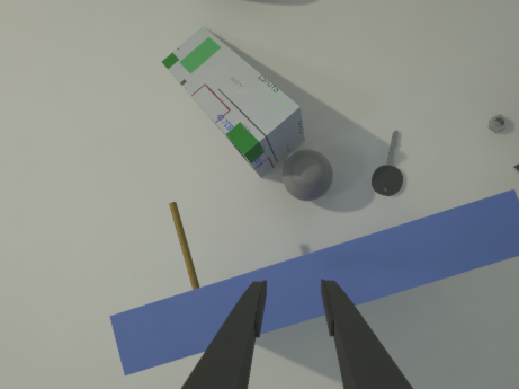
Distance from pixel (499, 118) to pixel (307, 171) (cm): 17.7 centimetres
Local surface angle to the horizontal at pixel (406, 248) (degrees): 0°
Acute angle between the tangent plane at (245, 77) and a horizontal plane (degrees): 26°
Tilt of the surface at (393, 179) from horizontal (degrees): 0°
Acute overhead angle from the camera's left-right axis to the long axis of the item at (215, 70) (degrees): 50°
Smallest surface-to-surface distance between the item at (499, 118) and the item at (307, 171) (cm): 14.3 centimetres
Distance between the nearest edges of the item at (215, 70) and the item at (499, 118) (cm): 16.1 centimetres
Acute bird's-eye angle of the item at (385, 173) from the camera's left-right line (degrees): 69°
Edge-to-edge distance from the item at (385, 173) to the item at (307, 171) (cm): 3.7 centimetres
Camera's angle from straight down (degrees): 14°
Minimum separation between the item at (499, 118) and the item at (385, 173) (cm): 7.8 centimetres
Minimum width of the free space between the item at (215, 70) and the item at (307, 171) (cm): 0.9 centimetres
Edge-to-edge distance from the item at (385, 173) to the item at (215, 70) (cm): 6.8 centimetres
